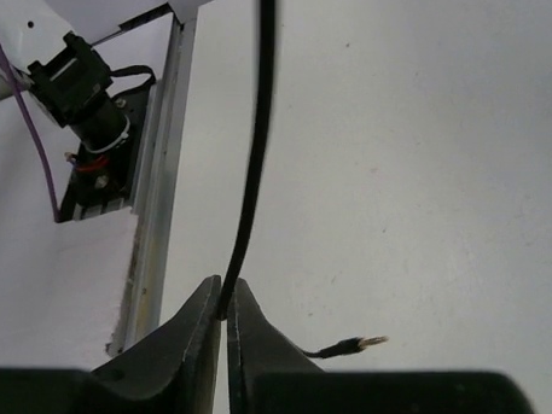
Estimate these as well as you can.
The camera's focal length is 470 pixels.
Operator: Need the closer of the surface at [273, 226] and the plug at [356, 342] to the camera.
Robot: the plug at [356, 342]
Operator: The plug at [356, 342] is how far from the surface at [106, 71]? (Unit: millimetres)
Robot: approximately 400 millimetres
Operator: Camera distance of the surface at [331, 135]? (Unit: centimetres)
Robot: approximately 47.3 centimetres
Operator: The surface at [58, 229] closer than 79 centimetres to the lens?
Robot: yes
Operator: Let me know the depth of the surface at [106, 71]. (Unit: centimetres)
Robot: approximately 52.8 centimetres
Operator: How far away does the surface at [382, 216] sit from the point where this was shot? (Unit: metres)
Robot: approximately 0.392 metres
